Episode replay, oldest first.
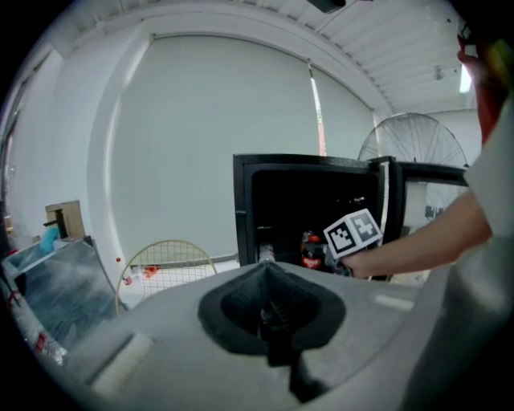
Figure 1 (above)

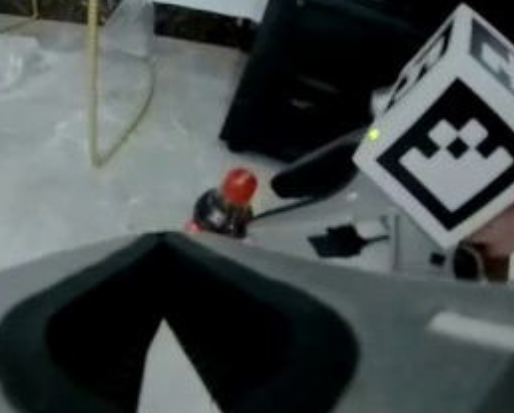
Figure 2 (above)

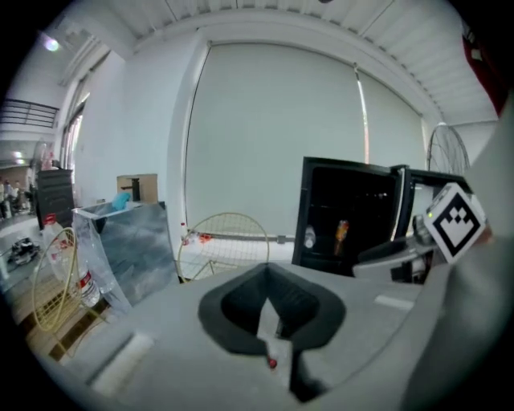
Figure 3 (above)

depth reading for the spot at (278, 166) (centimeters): 100.2
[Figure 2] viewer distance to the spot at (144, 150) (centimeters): 46.7
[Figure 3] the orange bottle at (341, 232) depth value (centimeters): 61.8
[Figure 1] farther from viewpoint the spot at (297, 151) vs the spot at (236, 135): spot at (297, 151)
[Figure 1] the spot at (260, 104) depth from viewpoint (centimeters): 81.8
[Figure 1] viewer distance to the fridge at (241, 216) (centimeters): 21.0
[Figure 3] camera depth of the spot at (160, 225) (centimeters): 74.0
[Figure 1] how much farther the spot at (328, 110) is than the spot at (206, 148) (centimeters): 32.7
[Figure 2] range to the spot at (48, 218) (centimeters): 34.1
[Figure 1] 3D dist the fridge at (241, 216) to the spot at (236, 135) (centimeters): 80.3
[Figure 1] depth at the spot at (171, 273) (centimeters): 73.5
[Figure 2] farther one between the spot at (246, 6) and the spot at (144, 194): spot at (246, 6)
